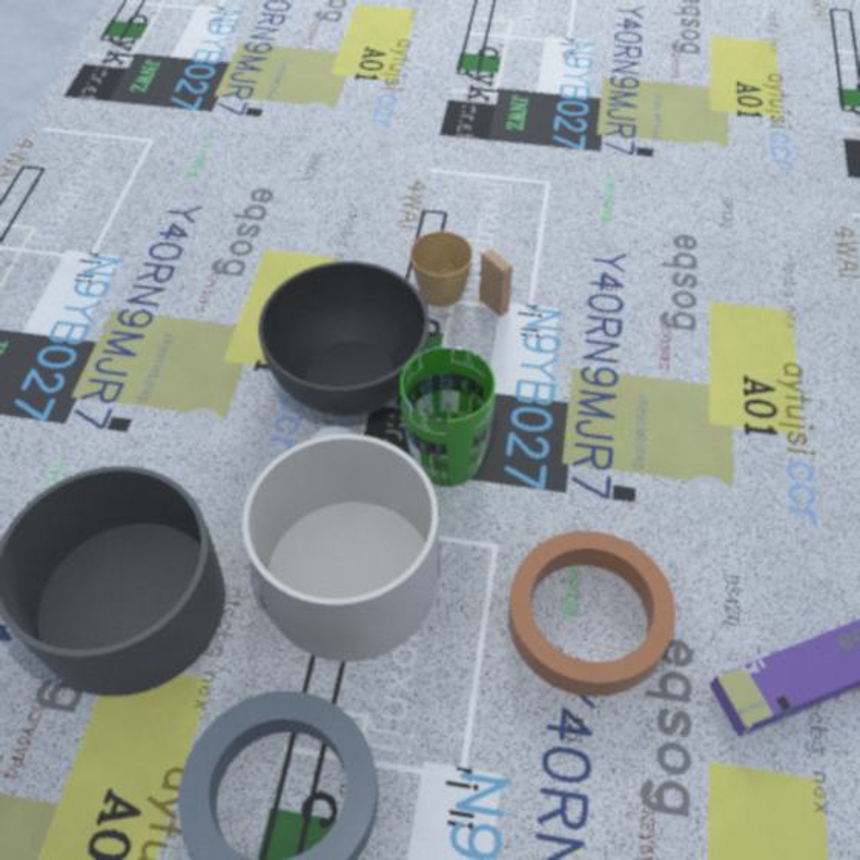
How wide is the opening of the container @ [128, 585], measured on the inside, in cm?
approx. 12cm
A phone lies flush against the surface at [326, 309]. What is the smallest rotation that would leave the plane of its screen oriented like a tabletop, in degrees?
approx. 63 deg
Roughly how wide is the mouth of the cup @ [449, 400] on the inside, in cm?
approx. 6cm
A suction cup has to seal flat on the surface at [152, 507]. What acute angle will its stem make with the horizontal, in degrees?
approx. 2 deg
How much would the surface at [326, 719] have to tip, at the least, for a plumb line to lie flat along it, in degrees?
approx. 90 deg
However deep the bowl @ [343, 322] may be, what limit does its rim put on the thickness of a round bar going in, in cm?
approx. 11cm
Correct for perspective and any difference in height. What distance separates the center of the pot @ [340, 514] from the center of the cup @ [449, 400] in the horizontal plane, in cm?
approx. 11cm
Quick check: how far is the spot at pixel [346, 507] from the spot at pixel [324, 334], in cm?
approx. 15cm
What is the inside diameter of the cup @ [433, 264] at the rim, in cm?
approx. 5cm
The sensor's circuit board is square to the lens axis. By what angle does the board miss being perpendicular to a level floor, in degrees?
approx. 55 deg
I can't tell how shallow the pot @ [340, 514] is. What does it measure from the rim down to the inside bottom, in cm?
approx. 8cm
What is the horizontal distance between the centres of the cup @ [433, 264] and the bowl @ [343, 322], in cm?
approx. 11cm
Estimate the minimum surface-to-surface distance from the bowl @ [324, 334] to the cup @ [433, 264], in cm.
approx. 3cm
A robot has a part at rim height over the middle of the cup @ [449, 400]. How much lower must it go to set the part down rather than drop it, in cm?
approx. 8cm
